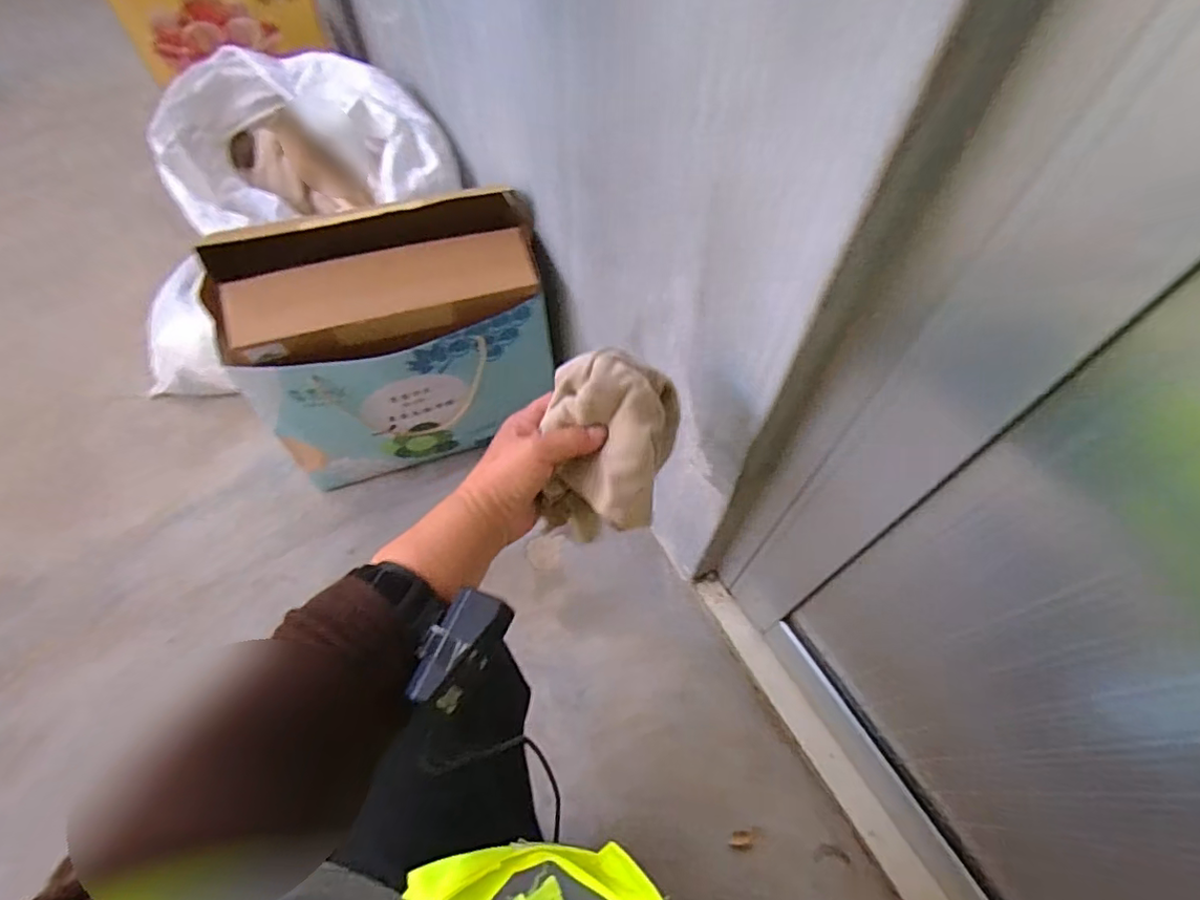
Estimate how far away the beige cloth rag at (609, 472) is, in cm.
44.6
